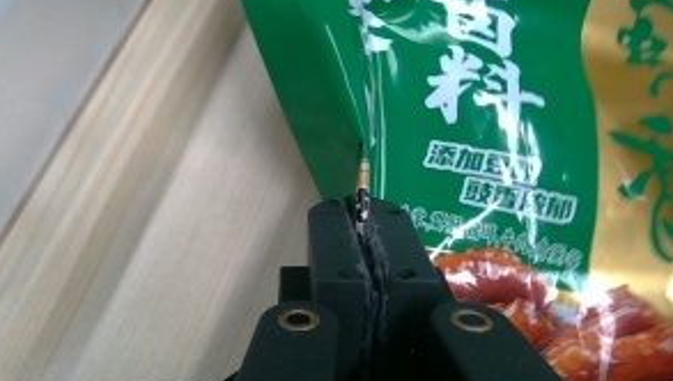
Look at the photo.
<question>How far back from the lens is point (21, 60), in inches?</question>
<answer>From where the picture was taken, point (21, 60) is about 5.4 in away.</answer>
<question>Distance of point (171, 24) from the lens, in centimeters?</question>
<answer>The z-distance from the camera to point (171, 24) is 15.1 cm.</answer>
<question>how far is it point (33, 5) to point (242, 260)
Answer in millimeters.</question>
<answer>Between point (33, 5) and point (242, 260), the distance is 101 mm.</answer>
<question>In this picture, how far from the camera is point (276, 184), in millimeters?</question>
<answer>The distance between the lens and point (276, 184) is 133 mm.</answer>
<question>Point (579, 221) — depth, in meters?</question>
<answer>The distance from the camera to point (579, 221) is 0.111 m.</answer>
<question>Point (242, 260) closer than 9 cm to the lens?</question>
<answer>No.</answer>
